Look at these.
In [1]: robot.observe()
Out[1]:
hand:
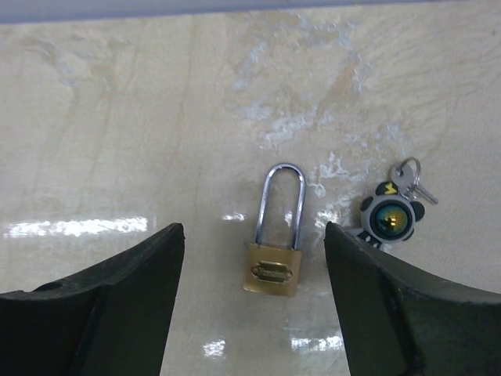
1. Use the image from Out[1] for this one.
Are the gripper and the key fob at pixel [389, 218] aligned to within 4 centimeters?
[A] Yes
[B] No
[B]
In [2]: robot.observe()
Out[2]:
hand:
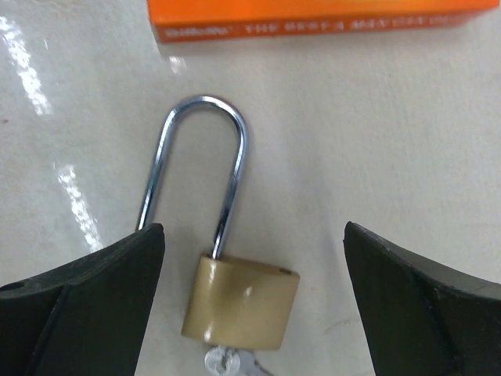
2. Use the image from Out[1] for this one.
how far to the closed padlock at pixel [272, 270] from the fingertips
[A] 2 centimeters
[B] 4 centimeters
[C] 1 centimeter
[B]
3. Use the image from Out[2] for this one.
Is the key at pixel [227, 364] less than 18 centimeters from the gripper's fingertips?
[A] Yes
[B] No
[A]
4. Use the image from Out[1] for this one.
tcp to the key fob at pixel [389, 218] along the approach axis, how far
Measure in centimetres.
1 centimeter
